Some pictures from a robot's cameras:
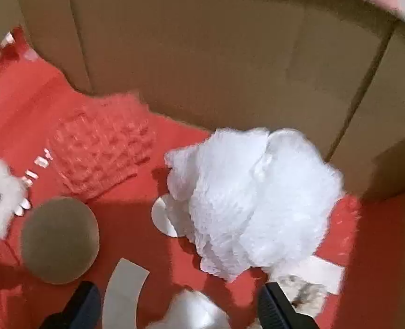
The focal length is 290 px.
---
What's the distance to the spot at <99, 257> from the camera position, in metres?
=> 0.164
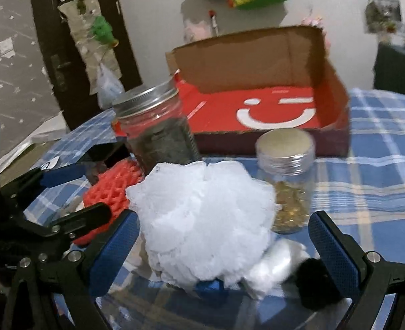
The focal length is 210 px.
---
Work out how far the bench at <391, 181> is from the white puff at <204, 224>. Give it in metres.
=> 0.198
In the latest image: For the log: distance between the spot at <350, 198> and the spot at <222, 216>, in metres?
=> 0.138
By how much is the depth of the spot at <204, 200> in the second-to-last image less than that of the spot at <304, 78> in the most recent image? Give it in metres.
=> 0.238
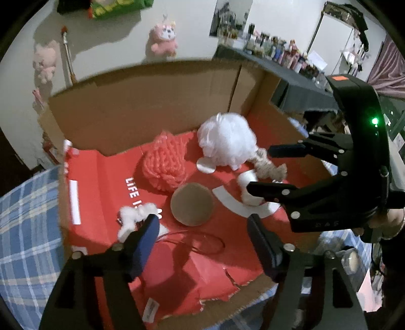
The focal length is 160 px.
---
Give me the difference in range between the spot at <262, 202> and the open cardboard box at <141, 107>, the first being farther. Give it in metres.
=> 0.038
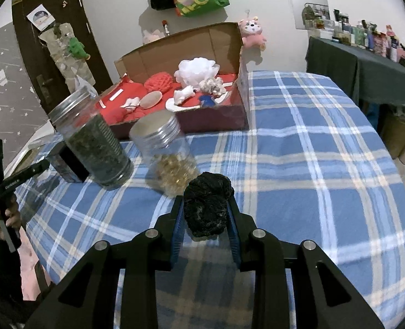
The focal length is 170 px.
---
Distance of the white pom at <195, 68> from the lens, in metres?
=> 0.318
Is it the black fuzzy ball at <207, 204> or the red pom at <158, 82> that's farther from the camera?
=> red pom
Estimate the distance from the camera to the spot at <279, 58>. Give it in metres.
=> 0.979
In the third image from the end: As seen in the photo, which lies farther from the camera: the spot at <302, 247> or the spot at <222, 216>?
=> spot at <302, 247>
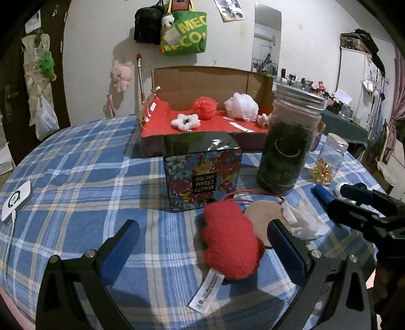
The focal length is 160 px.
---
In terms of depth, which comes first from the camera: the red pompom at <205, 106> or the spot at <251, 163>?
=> spot at <251, 163>
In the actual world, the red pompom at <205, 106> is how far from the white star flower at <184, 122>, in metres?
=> 0.065
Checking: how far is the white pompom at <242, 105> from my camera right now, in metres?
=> 0.361
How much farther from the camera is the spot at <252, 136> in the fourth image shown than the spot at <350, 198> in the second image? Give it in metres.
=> 0.048
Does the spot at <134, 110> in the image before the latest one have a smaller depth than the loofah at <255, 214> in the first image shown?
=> Nope.
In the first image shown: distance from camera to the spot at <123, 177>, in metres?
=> 0.184
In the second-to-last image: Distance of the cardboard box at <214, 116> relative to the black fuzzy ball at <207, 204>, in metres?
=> 0.130
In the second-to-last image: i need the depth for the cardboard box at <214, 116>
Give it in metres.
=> 0.202
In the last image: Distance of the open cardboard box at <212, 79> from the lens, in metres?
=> 0.389
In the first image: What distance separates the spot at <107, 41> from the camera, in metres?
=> 0.204
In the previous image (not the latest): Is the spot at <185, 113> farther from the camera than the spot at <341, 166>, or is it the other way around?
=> spot at <185, 113>
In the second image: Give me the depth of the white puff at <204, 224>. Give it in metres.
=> 0.099
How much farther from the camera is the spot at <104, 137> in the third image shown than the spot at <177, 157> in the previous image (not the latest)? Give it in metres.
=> 0.056
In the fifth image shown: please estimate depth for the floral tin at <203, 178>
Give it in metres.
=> 0.137
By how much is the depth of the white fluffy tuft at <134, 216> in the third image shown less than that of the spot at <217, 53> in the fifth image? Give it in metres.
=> 0.823
